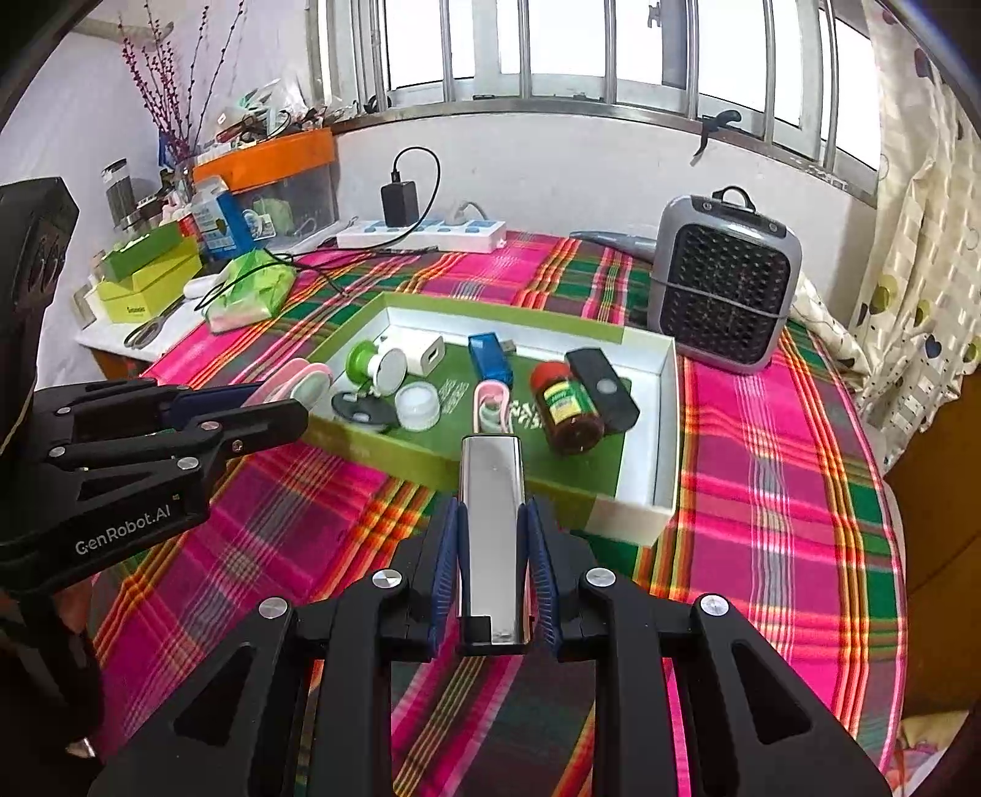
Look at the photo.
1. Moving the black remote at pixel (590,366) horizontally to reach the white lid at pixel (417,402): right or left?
left
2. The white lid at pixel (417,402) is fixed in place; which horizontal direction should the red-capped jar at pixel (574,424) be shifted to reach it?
left
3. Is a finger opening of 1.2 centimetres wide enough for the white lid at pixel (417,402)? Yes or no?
no
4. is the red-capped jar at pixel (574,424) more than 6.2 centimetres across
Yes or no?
no
